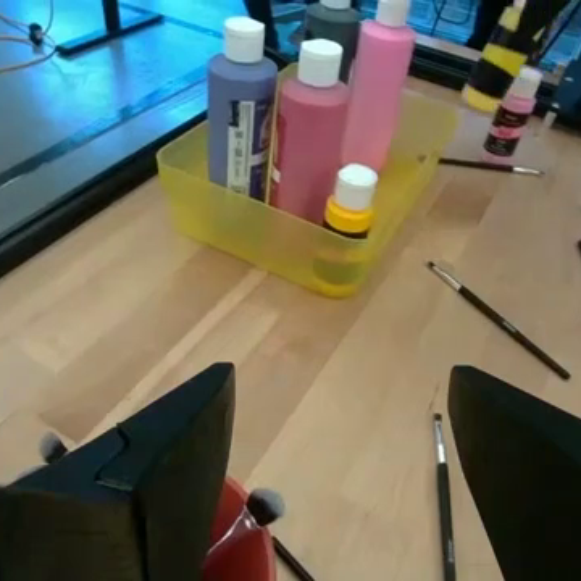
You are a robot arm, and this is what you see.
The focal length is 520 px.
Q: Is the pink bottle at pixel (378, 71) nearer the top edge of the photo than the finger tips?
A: Yes.
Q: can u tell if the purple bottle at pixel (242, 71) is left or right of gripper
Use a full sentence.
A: To grasp the purple bottle at pixel (242, 71), the jaws have to slide left.
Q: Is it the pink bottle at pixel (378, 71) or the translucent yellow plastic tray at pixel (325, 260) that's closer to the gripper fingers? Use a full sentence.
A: Between the pink bottle at pixel (378, 71) and the translucent yellow plastic tray at pixel (325, 260), the end effector is closest to the translucent yellow plastic tray.
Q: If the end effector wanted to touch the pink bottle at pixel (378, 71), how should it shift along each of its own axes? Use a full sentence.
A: Using the gripper's own axes, the move from the fingertips to the pink bottle at pixel (378, 71) is 2.5 inches right, 3.3 inches up and 15.8 inches forward.
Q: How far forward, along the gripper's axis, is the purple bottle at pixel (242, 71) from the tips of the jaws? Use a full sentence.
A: To be level with the purple bottle at pixel (242, 71), the gripper must still advance 11.4 inches.
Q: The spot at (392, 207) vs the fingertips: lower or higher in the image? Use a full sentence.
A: The spot at (392, 207) is higher in the image.
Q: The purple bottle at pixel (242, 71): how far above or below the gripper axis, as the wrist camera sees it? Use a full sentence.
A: Relative to where the jaws point in the wrist view, the purple bottle at pixel (242, 71) is 3.1 inches up.
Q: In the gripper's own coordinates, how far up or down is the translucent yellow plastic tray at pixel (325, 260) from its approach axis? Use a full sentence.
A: For the arm to point straight at the translucent yellow plastic tray at pixel (325, 260), its up/down shift in the gripper frame is 2.0 inches down.
